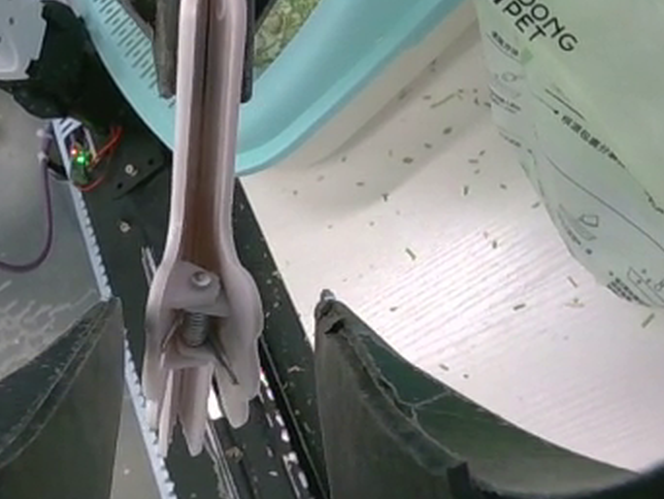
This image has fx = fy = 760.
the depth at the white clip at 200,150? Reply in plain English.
14.3 centimetres or so.
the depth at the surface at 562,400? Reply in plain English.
48.9 centimetres or so.
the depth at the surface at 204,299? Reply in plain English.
14.8 centimetres or so.
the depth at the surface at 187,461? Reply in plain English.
59.9 centimetres or so.
